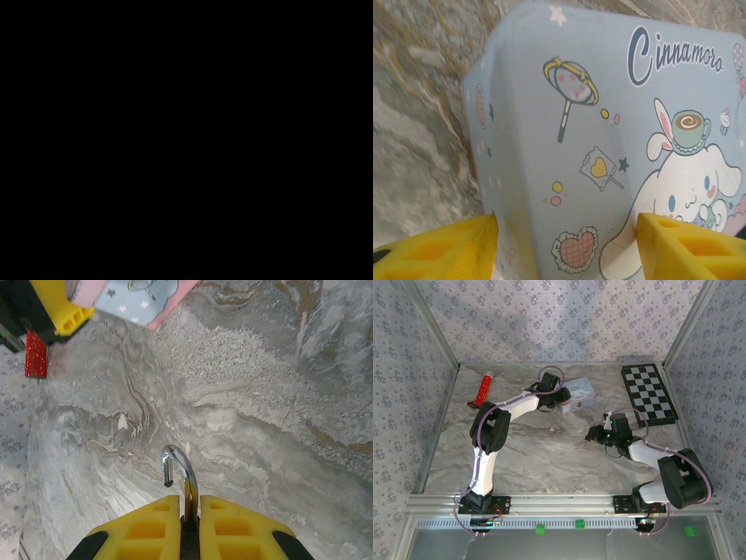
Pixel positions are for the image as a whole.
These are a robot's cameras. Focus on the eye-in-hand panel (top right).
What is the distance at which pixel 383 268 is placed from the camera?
57 millimetres

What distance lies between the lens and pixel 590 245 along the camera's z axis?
8.4 centimetres

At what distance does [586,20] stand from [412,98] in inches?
3.58

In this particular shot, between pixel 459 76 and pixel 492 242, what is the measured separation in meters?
0.09

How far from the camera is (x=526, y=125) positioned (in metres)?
0.07

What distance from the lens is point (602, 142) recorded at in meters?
0.09

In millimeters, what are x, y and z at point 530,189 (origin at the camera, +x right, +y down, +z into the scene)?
(-10, 16, 74)

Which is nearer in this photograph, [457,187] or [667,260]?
[667,260]

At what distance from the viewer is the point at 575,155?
0.266 feet

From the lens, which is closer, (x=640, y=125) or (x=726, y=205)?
(x=640, y=125)

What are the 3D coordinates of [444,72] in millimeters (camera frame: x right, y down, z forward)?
(-62, -36, 119)

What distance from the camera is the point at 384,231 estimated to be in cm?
10.7

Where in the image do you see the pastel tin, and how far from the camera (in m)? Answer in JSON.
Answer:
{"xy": [606, 146], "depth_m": 0.088}

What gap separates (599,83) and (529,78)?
2.7 cm

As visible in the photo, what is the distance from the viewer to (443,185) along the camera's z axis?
12.0 cm

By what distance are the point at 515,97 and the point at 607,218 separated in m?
0.06

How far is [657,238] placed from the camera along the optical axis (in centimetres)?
7.3
